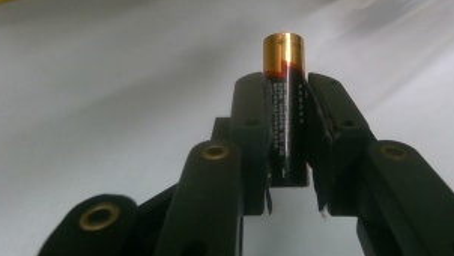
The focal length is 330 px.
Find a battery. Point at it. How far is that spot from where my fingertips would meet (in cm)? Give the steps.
Where the fingertips would meet: at (281, 103), depth ≈ 11.4 cm
Battery: at (283, 51), depth ≈ 9.0 cm
Ahead = object depth − fingertip depth = 9.0 − 11.4 = -2.4 cm
Right of the fingertips ≈ -0.2 cm
Down from the fingertips ≈ -1.6 cm
Distance = √(ahead² + right² + down²) = √((-2.4)² + (-0.2)² + (-1.6)²) = 2.9 cm
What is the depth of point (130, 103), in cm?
13.3
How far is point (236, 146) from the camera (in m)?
0.073
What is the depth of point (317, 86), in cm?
9.1
